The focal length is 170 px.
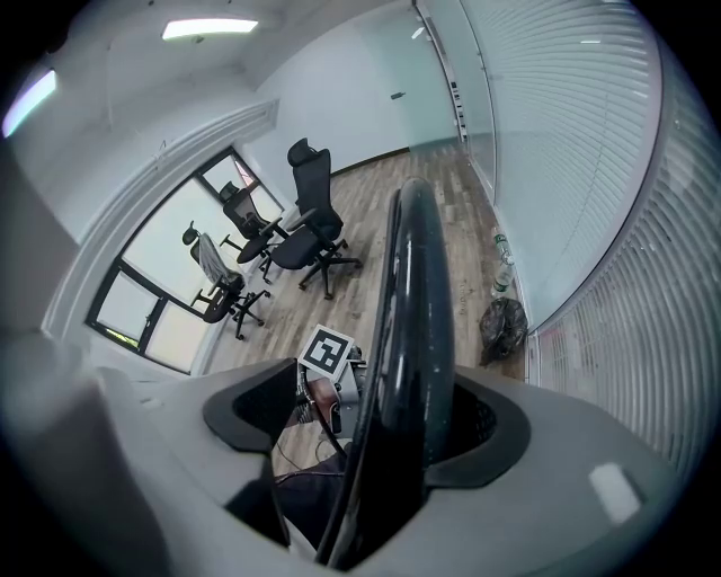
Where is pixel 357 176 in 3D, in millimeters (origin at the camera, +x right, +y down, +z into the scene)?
(-111, -1851, 2619)

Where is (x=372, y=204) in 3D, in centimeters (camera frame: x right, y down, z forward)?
(9.8, -95.7, 192.1)

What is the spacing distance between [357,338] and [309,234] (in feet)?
2.676

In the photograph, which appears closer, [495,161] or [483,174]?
[495,161]

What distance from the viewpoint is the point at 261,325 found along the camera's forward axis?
1.548m

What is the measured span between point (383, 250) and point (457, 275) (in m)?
0.642

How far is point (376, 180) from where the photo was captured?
2.230 metres

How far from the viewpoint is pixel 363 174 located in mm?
2587

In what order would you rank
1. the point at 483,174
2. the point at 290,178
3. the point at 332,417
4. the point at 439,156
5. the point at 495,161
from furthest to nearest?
the point at 290,178 > the point at 439,156 > the point at 483,174 > the point at 495,161 > the point at 332,417

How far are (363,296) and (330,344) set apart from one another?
1.014 metres

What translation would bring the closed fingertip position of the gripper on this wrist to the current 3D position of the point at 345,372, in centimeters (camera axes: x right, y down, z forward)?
(-2.0, 7.2, 11.6)

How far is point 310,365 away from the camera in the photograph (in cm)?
23.2

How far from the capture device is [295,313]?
1436 mm

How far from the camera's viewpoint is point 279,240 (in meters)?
2.355

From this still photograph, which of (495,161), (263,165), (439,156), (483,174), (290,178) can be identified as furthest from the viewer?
(290,178)

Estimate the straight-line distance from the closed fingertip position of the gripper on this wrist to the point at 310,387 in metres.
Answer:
0.172

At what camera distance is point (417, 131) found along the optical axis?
6.692ft

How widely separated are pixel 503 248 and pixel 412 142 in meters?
2.431

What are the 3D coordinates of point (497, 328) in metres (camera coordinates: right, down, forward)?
(0.636, 0.212, 0.674)

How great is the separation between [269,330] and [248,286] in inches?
39.22

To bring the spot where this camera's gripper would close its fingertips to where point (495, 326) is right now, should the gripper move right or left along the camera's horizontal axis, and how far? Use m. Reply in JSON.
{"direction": "right", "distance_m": 0.636}

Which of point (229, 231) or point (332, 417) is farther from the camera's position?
point (229, 231)

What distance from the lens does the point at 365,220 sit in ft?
5.866

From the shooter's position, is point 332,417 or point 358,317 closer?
point 332,417

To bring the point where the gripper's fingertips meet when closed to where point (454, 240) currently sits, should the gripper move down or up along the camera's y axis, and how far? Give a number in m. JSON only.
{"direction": "up", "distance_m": 0.387}

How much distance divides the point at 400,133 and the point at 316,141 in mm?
1525

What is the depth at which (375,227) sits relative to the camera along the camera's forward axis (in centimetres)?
164.8
